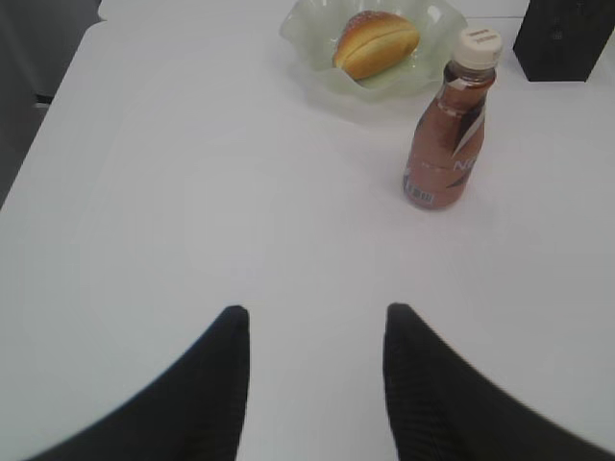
Determine whether the bottle at (449,134) is narrower than 2.2 cm. (yes/no)

no

